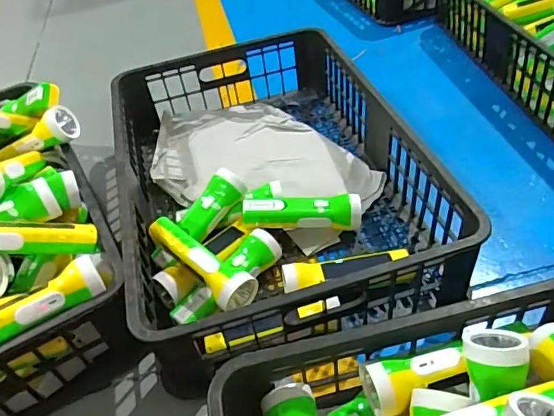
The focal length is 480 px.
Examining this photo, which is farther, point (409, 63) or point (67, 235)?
point (409, 63)

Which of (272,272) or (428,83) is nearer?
(272,272)

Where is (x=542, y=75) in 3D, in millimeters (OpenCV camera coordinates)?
(445, -222, 814)

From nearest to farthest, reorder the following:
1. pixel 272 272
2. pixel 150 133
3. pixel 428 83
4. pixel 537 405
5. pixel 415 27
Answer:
pixel 537 405 < pixel 272 272 < pixel 150 133 < pixel 428 83 < pixel 415 27

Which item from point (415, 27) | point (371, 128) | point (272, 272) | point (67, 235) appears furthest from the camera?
point (415, 27)

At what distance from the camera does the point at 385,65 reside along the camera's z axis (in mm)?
1100

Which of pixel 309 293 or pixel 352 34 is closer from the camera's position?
pixel 309 293

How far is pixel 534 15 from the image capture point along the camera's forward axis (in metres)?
0.864

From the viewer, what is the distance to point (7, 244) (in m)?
0.536

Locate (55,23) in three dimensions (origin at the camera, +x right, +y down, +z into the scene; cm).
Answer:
(-65.6, -54.8, 143.8)

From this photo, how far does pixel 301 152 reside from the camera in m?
0.819

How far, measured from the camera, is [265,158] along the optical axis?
820mm

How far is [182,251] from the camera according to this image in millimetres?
609

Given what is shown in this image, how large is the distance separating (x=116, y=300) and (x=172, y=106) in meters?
0.499

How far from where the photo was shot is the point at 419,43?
3.644 feet

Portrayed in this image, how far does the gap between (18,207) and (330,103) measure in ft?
1.911

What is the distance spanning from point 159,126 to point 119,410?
54.3cm

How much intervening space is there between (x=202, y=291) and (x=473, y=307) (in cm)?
31.8

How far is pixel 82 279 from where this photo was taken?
51.0 centimetres

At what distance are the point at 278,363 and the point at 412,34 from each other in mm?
935

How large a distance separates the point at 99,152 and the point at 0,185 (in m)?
0.342

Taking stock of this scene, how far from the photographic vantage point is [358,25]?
3.950 feet

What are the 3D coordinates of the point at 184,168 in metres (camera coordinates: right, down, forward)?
(-0.161, -0.069, 0.844)
